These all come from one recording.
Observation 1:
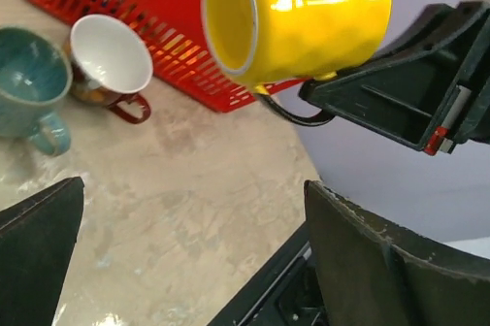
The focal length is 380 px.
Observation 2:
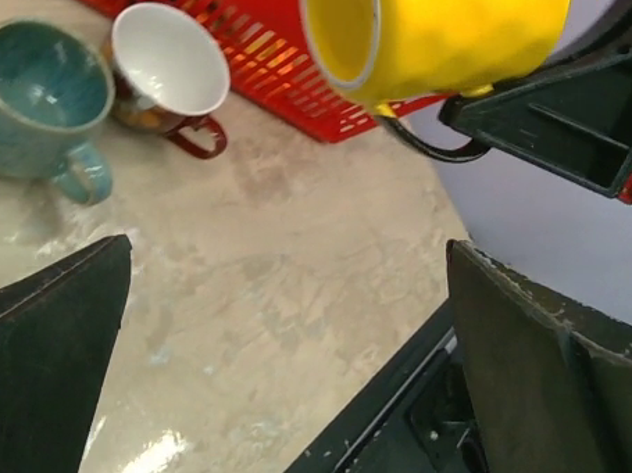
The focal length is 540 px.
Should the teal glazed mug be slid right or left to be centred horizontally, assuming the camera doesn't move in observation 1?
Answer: Right
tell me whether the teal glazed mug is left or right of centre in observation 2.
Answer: Left
